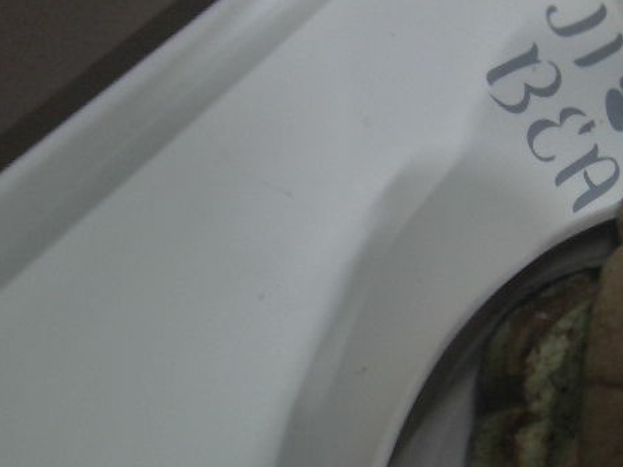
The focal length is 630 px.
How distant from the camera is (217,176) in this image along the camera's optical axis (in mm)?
143

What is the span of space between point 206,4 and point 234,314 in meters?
0.072

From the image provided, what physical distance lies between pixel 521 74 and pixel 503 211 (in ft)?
0.142

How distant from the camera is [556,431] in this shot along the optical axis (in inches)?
5.56

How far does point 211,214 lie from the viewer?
0.463 feet

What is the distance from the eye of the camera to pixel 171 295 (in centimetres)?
13.5

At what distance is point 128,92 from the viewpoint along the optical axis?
5.28 inches

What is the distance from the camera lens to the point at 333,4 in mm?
162

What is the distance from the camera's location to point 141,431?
129 mm

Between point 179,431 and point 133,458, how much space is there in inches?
0.42

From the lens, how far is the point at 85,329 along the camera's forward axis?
12.5cm

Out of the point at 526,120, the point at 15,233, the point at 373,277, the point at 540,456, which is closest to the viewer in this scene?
the point at 15,233

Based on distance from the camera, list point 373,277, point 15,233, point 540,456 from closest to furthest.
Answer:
point 15,233 → point 540,456 → point 373,277

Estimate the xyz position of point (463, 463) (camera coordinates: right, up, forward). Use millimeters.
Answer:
(40, -60, 162)

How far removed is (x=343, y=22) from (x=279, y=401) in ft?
0.317

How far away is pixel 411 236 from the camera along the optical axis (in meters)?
0.168

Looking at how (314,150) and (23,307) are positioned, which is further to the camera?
(314,150)

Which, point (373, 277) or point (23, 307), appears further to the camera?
point (373, 277)

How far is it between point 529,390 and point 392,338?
0.036 meters

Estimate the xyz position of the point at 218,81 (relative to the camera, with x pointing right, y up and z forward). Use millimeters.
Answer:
(-21, 35, 145)

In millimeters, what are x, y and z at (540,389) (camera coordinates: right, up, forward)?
(53, -36, 145)

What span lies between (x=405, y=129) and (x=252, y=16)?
0.164 ft
